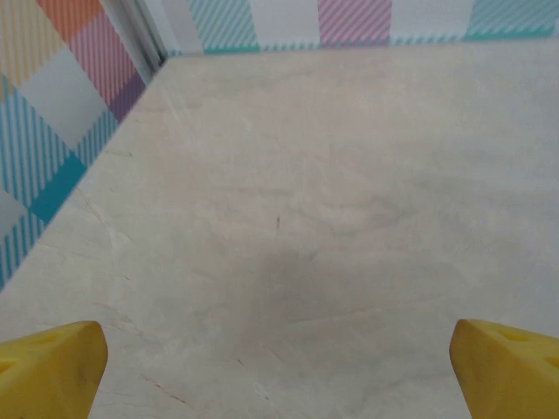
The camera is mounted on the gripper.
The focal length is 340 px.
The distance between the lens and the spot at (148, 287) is 263 millimeters.
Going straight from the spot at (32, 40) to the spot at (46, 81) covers 41 millimeters.
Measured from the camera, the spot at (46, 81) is 376 millimeters away.
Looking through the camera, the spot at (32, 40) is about 358 millimeters away.
